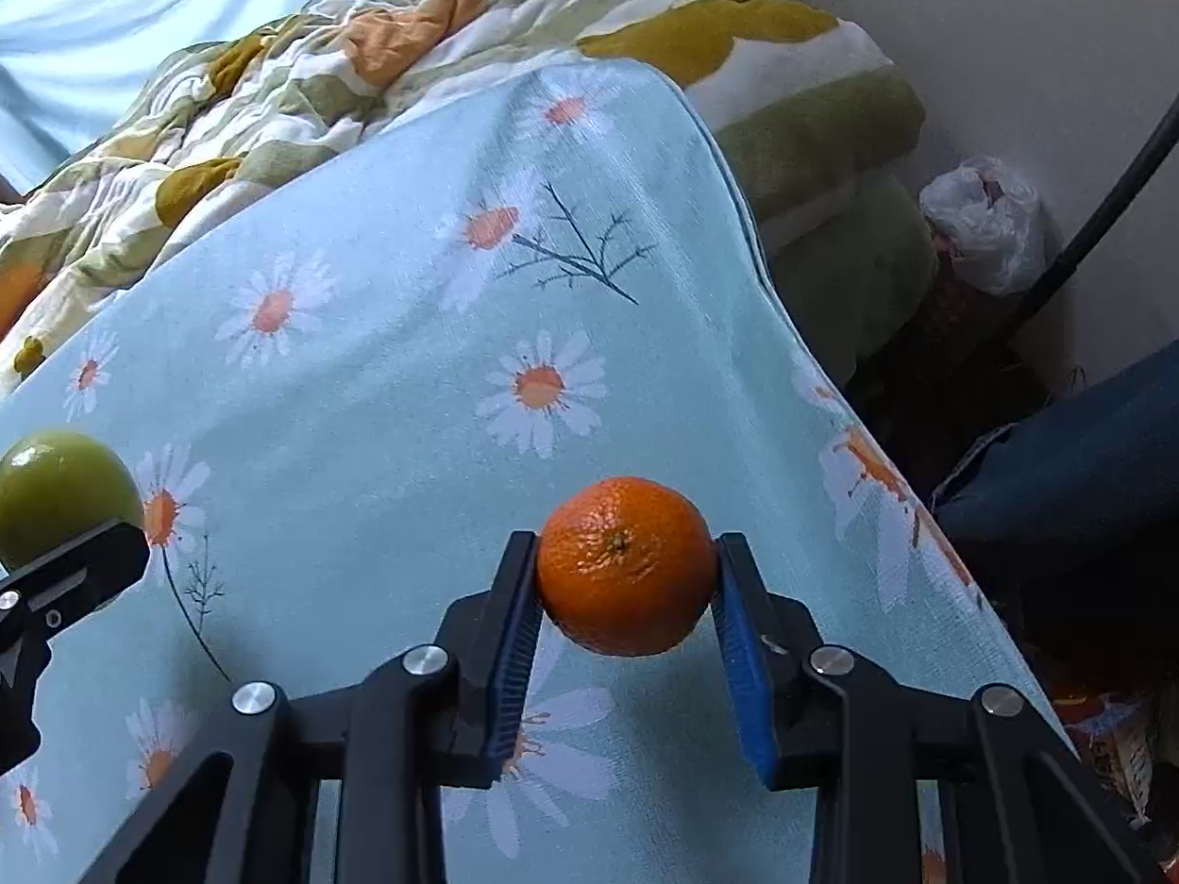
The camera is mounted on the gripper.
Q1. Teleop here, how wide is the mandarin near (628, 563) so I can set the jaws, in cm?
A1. 3.4 cm

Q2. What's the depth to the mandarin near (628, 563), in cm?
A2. About 10.1 cm.

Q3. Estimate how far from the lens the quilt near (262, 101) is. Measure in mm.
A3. Around 668 mm.

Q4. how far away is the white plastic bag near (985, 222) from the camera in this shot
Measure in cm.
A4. Around 50.5 cm.

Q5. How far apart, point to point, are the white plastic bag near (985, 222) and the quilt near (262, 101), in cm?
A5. Roughly 98.4 cm in a straight line.

